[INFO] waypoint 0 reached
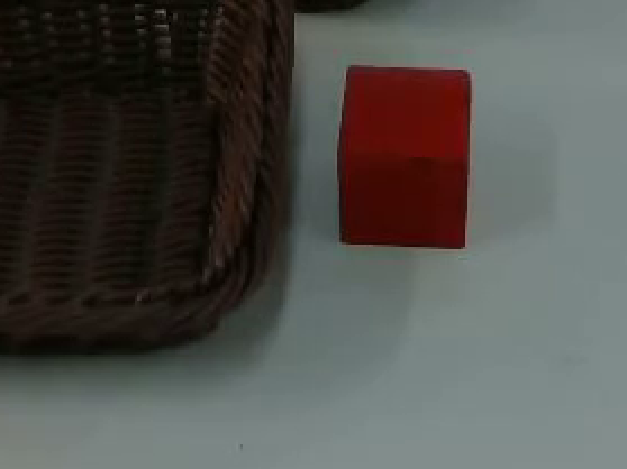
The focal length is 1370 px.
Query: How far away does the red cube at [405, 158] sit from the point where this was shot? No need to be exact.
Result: Approx. 19 inches
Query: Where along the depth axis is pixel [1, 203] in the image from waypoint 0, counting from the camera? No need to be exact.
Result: Approx. 21 inches
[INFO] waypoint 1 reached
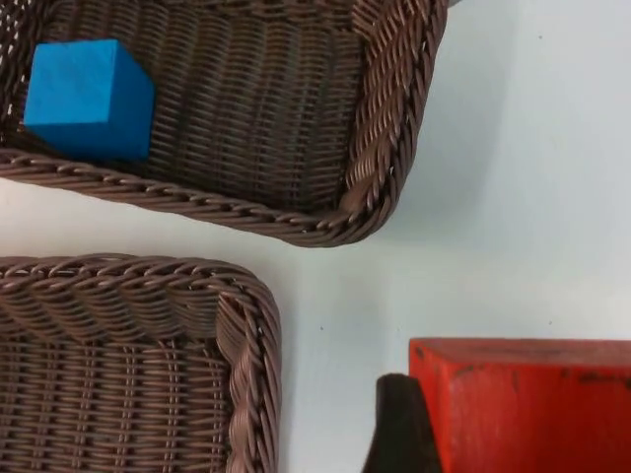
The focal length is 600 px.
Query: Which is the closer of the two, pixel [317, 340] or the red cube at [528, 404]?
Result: The red cube at [528, 404]
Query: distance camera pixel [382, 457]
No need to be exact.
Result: Approx. 3 inches
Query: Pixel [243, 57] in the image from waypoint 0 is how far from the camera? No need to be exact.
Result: Approx. 21 inches
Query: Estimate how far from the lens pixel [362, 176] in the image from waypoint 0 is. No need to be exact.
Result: Approx. 20 inches
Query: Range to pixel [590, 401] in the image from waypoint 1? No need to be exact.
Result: Approx. 3 inches
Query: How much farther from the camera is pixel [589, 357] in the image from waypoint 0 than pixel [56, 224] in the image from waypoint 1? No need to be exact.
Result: 4 inches
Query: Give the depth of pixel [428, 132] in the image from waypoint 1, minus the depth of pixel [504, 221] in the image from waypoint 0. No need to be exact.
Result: -6 inches
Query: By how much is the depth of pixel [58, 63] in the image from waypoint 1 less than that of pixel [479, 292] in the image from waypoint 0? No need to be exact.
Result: 7 inches
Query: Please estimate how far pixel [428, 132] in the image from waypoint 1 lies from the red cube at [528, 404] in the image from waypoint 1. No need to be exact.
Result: Approx. 12 inches
